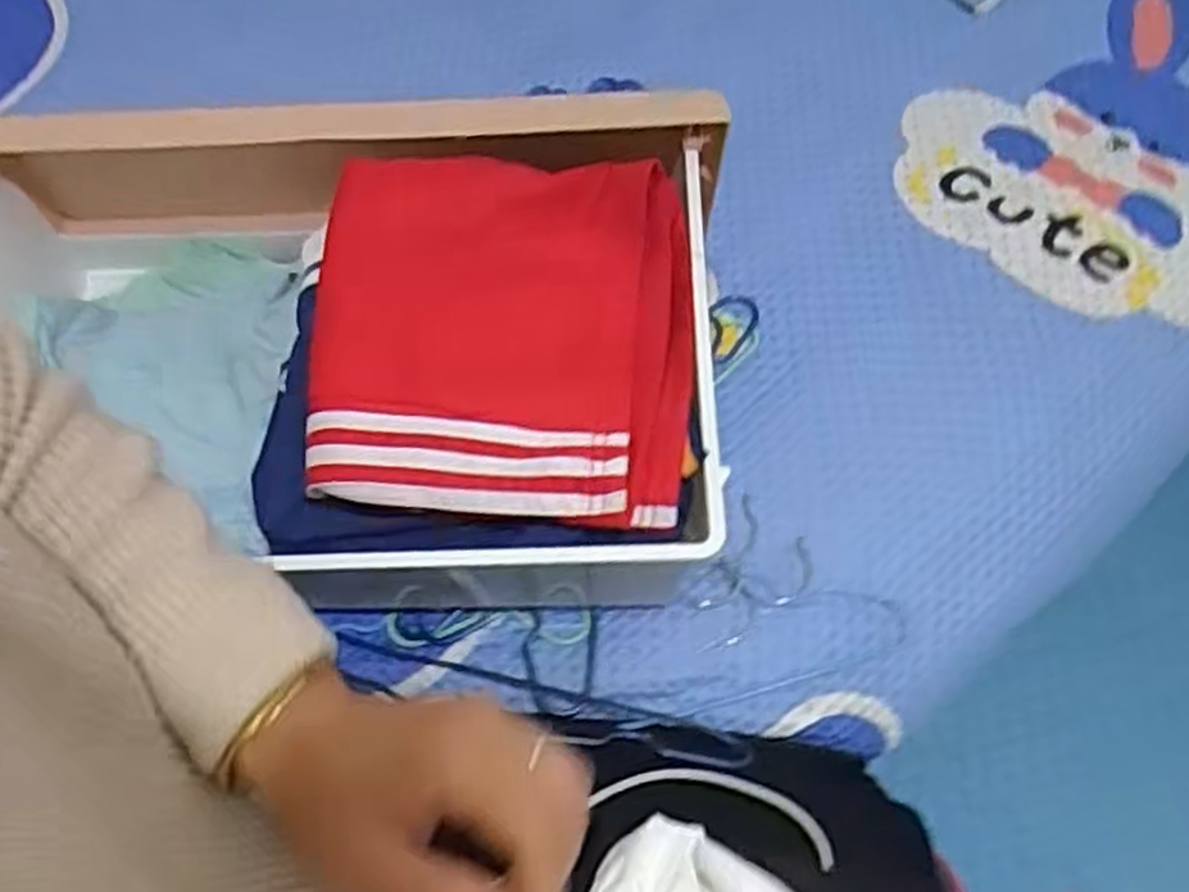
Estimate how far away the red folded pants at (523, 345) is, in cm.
51.1
